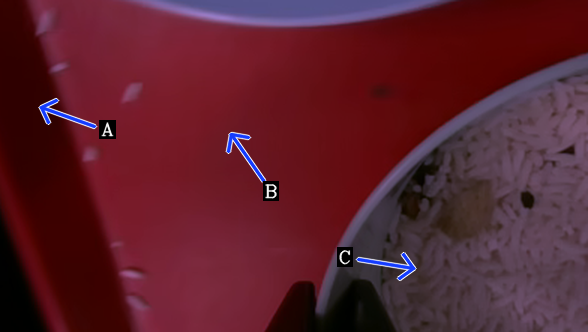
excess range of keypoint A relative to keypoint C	34 millimeters
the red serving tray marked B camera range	125 millimeters
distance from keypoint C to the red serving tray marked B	55 millimeters
